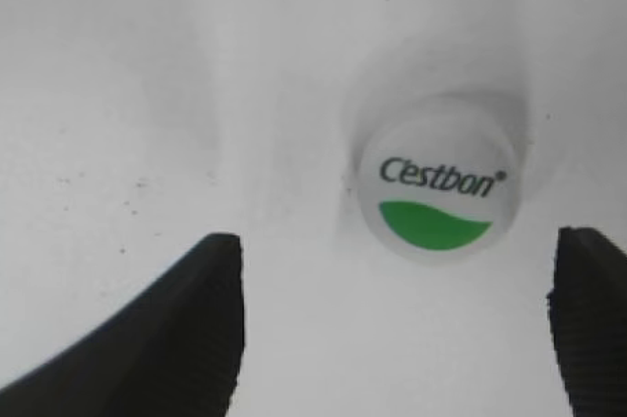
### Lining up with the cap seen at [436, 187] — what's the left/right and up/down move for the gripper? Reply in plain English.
I'd say 0.2 in right and 0.7 in up.

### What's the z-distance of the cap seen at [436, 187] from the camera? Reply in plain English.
About 4.6 in from the camera.

